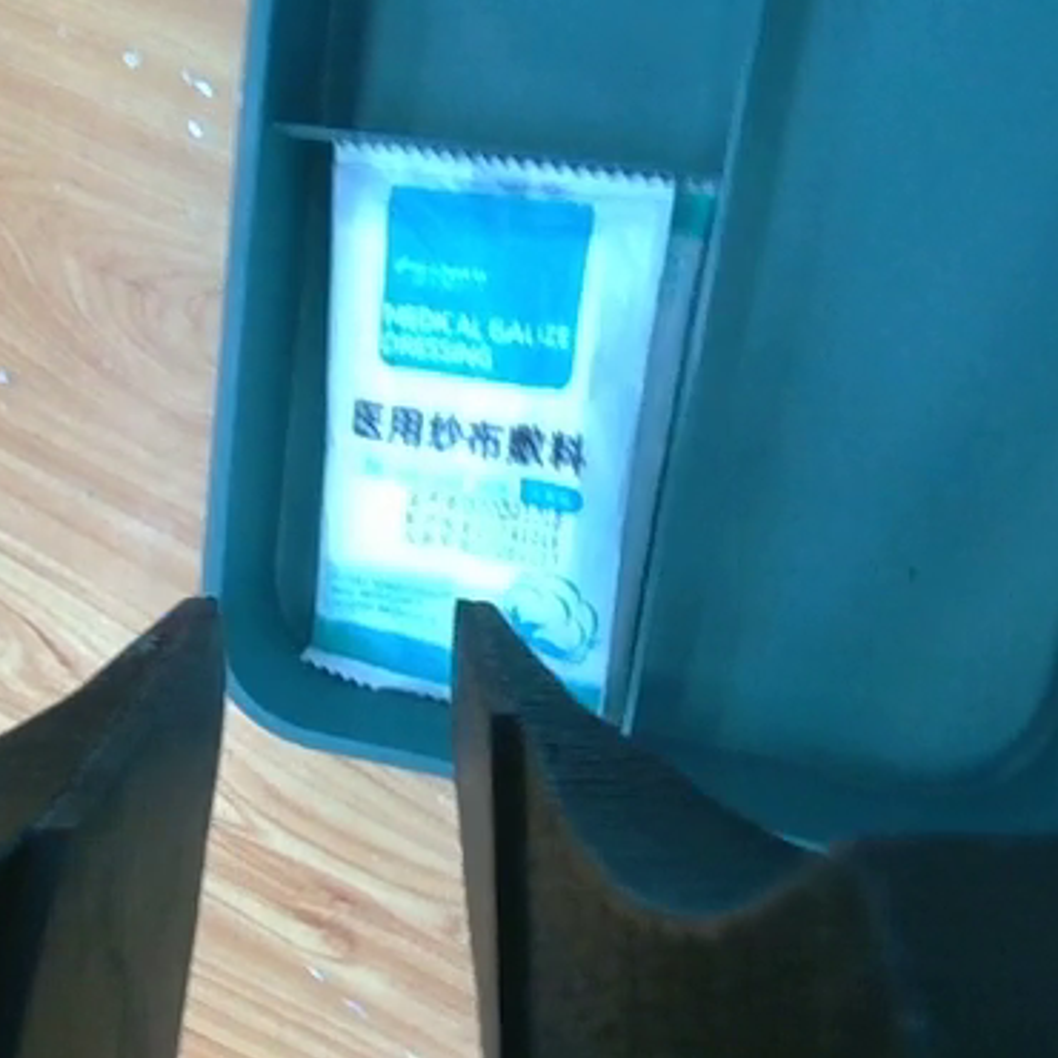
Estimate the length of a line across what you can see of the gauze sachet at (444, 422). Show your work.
Actual size ≈ 5.7 cm
Edges: (329, 413), (643, 439)
Size in the image = √((643 − 329)² + (439 − 413)²) = 315 px
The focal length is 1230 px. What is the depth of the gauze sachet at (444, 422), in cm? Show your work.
Distance from the camera = focal length × actual size ÷ size in the image = 1230 × 5.7 ÷ 315 = 22.3 cm
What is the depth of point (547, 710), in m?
0.104
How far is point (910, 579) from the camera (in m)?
0.216
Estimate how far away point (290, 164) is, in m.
0.212
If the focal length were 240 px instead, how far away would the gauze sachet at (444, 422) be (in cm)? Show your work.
Distance from the camera = focal length × actual size ÷ size in the image = 240 × 5.7 ÷ 315 = 4.3 cm
